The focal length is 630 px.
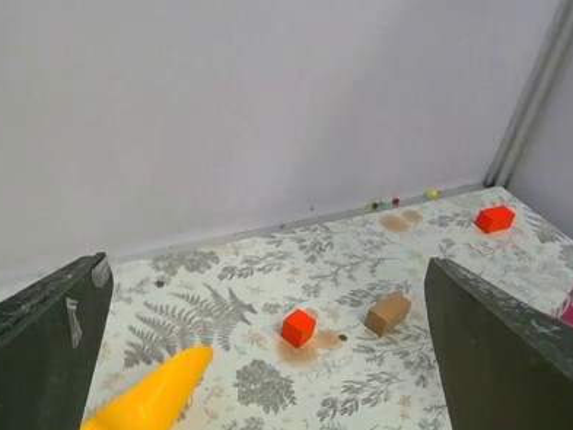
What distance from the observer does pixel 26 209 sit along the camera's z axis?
62.7 cm

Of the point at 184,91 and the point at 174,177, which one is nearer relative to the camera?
the point at 184,91

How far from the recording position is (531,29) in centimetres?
88.1

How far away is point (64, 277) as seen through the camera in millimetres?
124

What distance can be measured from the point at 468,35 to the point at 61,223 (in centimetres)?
56.1

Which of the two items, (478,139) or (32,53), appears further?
(478,139)

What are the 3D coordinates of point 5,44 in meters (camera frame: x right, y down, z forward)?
(-0.239, -0.145, 0.520)

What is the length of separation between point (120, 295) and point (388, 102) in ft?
1.360

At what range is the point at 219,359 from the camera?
618 millimetres

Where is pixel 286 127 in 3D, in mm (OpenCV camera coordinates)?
(-1, -105, 748)

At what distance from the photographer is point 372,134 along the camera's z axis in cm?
83.5

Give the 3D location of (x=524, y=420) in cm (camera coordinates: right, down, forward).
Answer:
(3.5, 3.0, 9.4)

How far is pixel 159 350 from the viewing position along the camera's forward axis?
24.11 inches

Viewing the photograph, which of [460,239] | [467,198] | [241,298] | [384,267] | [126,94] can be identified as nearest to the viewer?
[126,94]

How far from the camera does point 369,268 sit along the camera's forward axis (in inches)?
30.65

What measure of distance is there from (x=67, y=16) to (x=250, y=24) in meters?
0.185

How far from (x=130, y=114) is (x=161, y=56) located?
67 millimetres

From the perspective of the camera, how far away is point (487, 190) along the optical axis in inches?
39.32

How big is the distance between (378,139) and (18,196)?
1.517 feet

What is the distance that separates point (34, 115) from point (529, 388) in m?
0.562

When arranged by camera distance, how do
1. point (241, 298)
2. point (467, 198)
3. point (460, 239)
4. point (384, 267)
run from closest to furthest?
point (241, 298) → point (384, 267) → point (460, 239) → point (467, 198)

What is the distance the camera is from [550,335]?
9.7 centimetres

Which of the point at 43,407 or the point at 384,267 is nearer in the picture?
the point at 43,407
